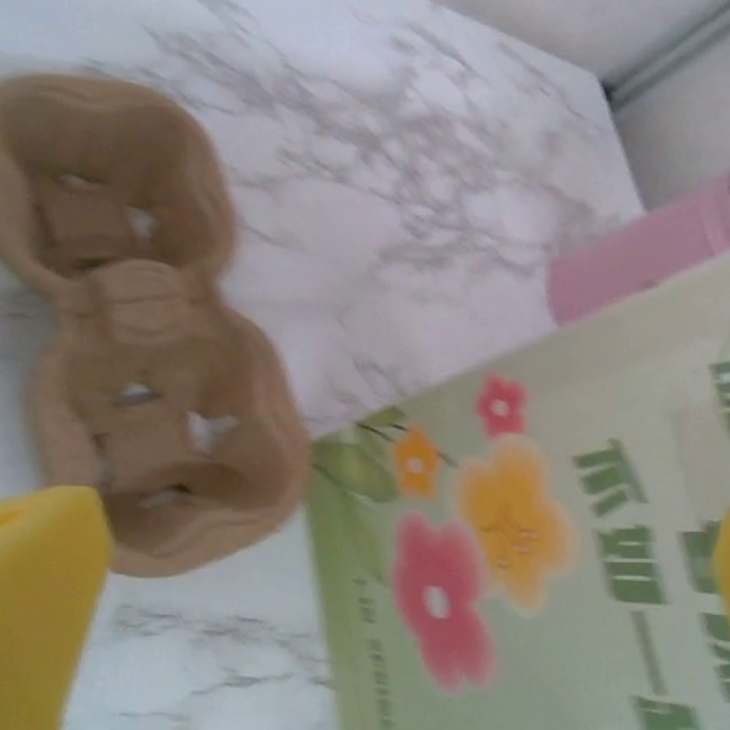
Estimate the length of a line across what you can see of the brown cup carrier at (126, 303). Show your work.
Actual size ≈ 21.3 cm
Endpoints: (52, 75), (210, 559)
Apparent size = √((210 - 52)² + (559 - 75)²) = 509 px
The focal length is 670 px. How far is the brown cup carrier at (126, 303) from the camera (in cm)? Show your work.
Distance from the camera = focal length × actual size / apparent size = 670 × 21.3 / 509 = 28.0 cm
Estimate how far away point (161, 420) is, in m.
0.300
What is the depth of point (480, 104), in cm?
57.4
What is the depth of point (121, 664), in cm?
26.3
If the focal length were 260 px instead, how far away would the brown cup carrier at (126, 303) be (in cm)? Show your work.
Distance from the camera = focal length × actual size / apparent size = 260 × 21.3 / 509 = 10.9 cm
